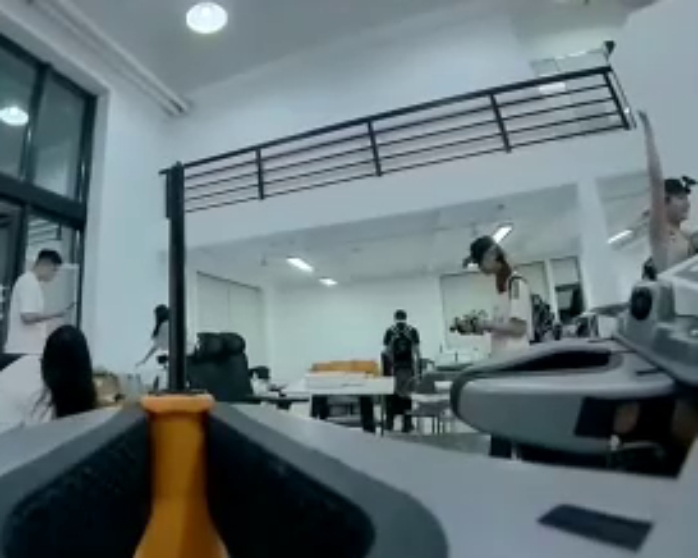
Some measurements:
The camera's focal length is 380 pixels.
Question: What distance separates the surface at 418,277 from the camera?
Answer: 8656 millimeters.

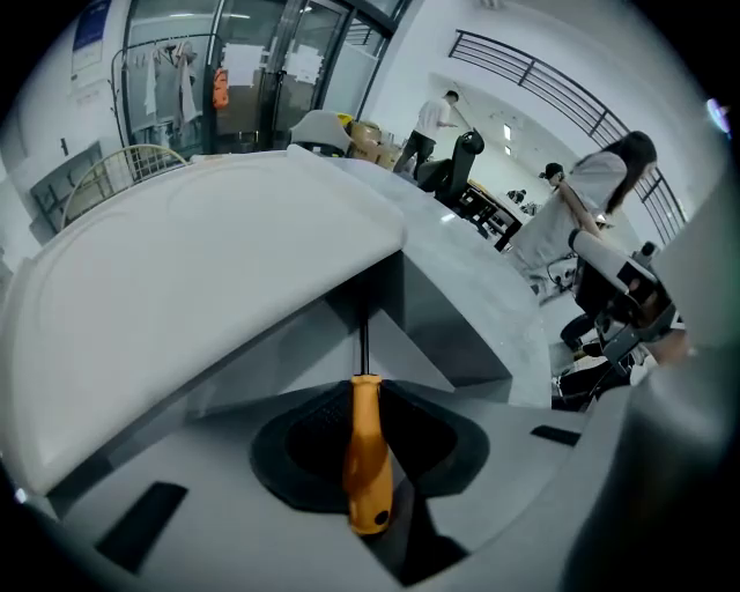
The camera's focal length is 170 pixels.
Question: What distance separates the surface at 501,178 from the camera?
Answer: 4788 millimeters.

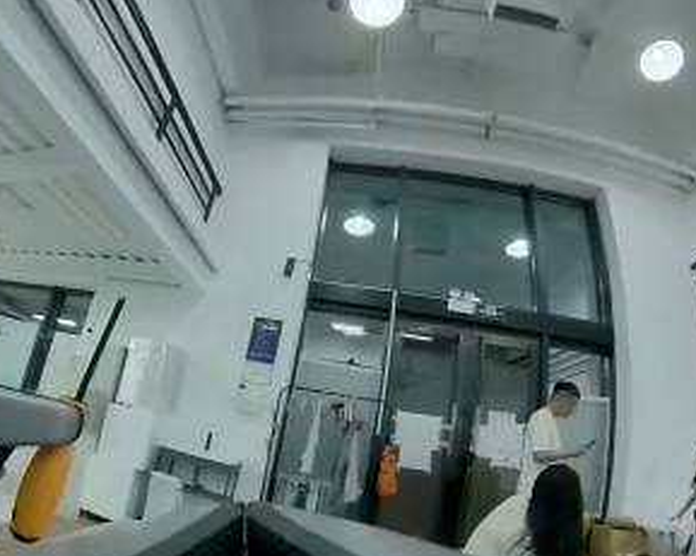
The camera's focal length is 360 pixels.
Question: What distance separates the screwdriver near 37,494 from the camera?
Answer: 140 millimeters.

